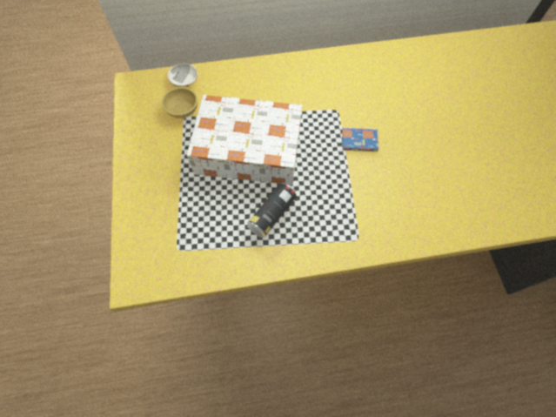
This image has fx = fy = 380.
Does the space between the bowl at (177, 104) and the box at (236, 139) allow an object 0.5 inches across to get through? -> yep
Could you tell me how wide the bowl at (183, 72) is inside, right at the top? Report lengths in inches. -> 3.1 inches
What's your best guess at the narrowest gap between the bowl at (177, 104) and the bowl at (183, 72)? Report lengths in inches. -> 0.8 inches
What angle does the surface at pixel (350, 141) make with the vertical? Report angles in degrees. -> 90 deg
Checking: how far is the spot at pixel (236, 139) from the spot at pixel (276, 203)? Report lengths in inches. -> 7.2 inches
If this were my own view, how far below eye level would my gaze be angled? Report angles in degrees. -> 65 deg
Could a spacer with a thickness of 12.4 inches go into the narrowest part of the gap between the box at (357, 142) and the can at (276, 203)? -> nope
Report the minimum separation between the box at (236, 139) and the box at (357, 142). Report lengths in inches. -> 4.5 inches
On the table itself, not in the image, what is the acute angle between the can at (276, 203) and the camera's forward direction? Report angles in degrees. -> 36 deg
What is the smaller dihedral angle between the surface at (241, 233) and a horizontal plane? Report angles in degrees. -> 0 deg
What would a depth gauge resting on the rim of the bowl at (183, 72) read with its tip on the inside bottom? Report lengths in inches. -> 0.9 inches
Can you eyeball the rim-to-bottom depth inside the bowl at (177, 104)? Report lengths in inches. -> 1.3 inches
